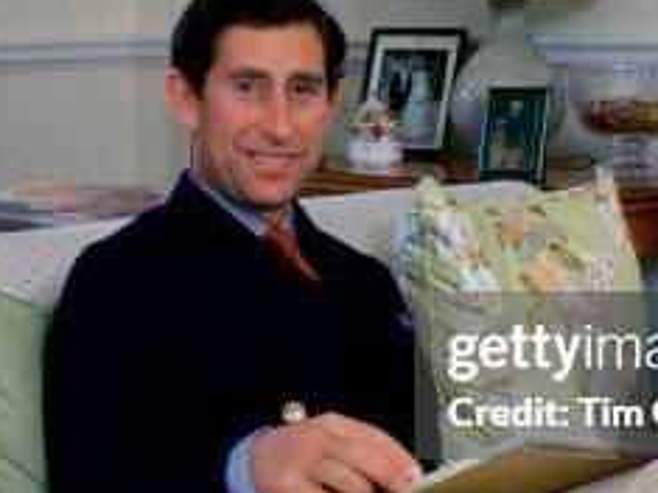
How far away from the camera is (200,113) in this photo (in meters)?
2.23

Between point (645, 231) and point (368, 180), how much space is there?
1.82 feet

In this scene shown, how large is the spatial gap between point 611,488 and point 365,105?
2289 millimetres

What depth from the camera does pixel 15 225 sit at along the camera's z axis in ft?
9.77

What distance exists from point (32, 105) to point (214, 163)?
8.93 feet

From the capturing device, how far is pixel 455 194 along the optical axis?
2710 mm

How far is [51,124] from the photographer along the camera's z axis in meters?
4.87

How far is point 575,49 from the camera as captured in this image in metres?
4.13

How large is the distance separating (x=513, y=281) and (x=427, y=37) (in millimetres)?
1800

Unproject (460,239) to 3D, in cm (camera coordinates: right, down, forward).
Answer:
(16, -1, 248)

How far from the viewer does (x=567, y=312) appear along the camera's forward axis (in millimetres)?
2579

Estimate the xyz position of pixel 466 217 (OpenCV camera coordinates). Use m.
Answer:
(0.17, -0.04, 2.51)

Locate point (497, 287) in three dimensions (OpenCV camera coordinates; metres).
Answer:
(0.21, 0.05, 2.49)

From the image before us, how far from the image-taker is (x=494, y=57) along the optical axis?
3944mm

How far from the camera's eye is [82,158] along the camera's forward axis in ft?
16.2

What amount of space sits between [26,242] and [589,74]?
180 cm

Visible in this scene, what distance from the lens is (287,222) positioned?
225 cm
